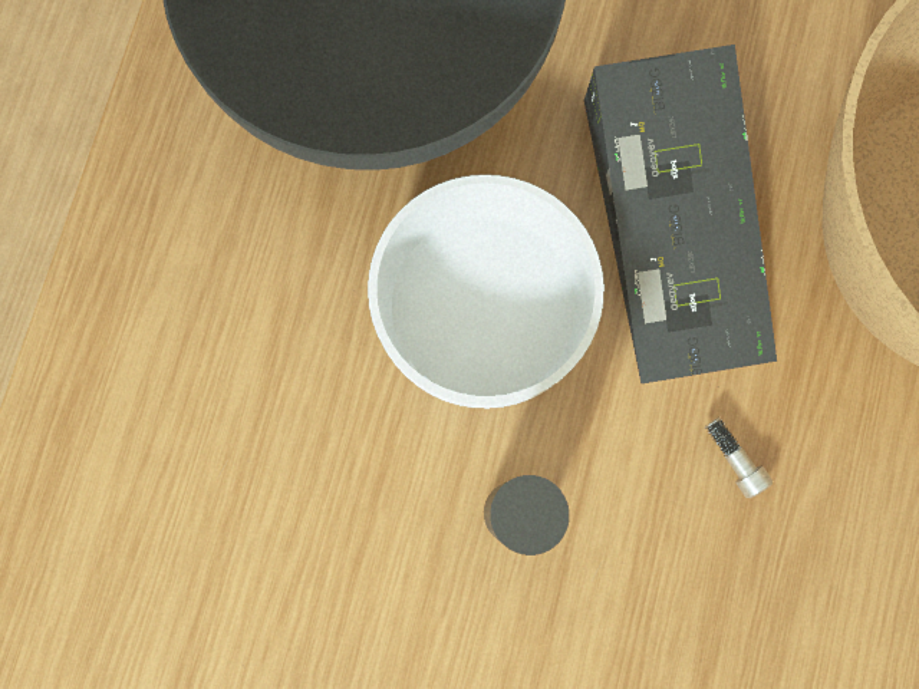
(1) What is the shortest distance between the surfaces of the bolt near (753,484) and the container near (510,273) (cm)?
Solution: around 6 cm
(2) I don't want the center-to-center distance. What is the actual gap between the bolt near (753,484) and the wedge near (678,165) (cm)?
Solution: around 2 cm
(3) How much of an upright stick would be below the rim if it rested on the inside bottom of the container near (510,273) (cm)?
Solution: around 3 cm
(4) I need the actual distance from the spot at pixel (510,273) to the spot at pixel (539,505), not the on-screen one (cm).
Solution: around 12 cm
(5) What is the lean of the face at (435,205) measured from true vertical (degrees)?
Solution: around 3 deg
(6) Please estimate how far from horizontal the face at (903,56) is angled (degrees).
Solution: around 73 deg
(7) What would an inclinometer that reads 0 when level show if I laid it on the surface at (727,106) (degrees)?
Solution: around 15 deg
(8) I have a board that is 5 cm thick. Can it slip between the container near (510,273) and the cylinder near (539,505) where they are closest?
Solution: no
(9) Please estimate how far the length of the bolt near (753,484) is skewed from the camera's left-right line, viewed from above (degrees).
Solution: around 57 deg
